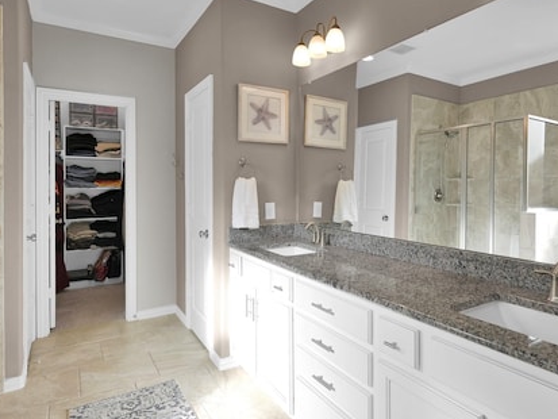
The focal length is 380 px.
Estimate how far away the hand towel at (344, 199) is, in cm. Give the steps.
Opposite edges: (347, 180), (345, 222)
Real span ≈ 28.4 cm
Apparent span = √((347 − 345)² + (222 − 180)²) = 42 px
Depth = focal length × real span / apparent span = 380 × 28.4 / 42 = 257.0 cm
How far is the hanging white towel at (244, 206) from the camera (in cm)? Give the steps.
Opposite edges: (245, 177), (245, 228)
Real span ≈ 35.6 cm
Apparent span = 228 − 177 = 51 px
Depth = focal length × real span / apparent span = 380 × 35.6 / 51 = 265.3 cm
